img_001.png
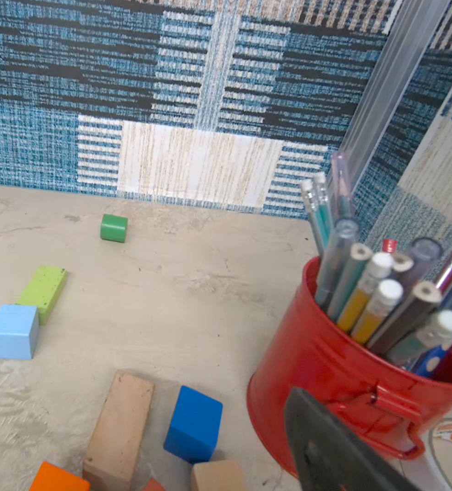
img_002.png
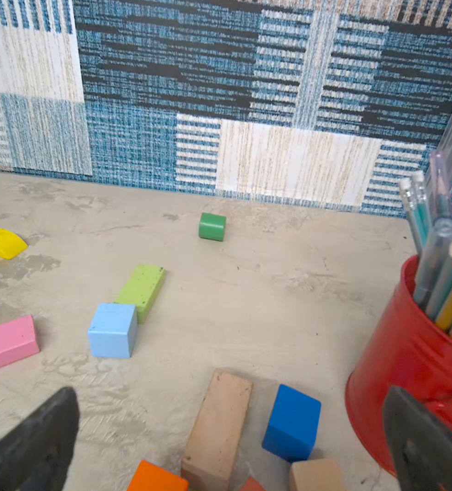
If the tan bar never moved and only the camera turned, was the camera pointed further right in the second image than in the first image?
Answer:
no
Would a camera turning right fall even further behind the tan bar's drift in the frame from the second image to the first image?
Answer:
yes
